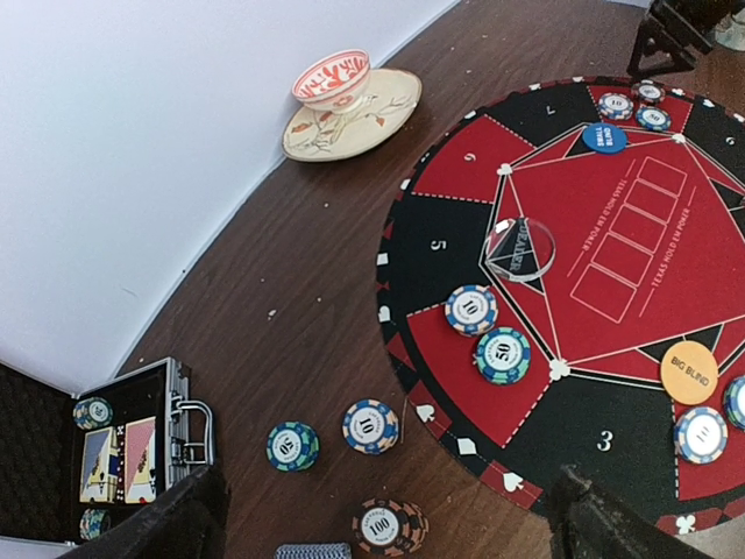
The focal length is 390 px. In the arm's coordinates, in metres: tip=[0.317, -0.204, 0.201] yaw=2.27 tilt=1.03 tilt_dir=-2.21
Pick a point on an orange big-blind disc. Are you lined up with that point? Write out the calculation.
Orange big-blind disc: at (689, 372)
Going straight down, the gripper lands at: (481, 501)
Error right in the image: about 0.166 m
Error up in the image: about 0.064 m
Image right, in the arm's axes = (cos(yaw), sin(yaw)) = (cos(2.27), sin(2.27)) = (-0.644, 0.765)
Image up, in the arm's axes = (-sin(yaw), cos(yaw)) = (-0.765, -0.644)
Move = error right * image right + error up * image up = 0.166 * (-0.644, 0.765) + 0.064 * (-0.765, -0.644) = (-0.156, 0.086) m
Goal = tip + move = (0.317, -0.204) + (-0.156, 0.086) = (0.161, -0.118) m
Distance to move = sqrt((-0.156)^2 + 0.086^2) = 0.178 m
Lined up (within 0.02 m)? 0.178 >= 0.02, so no
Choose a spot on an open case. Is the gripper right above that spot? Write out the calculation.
Open case: at (175, 402)
Going straight down, the gripper lands at: (481, 501)
Error right in the image: about -0.285 m
Error up in the image: about 0.083 m
Image right, in the arm's axes = (cos(yaw), sin(yaw)) = (cos(2.27), sin(2.27)) = (-0.644, 0.765)
Image up, in the arm's axes = (-sin(yaw), cos(yaw)) = (-0.765, -0.644)
Move = error right * image right + error up * image up = -0.285 * (-0.644, 0.765) + 0.083 * (-0.765, -0.644) = (0.120, -0.271) m
Goal = tip + move = (0.317, -0.204) + (0.120, -0.271) = (0.437, -0.475) m
Distance to move = sqrt(0.120^2 + (-0.271)^2) = 0.296 m
Lined up (within 0.02 m)? 0.296 >= 0.02, so no
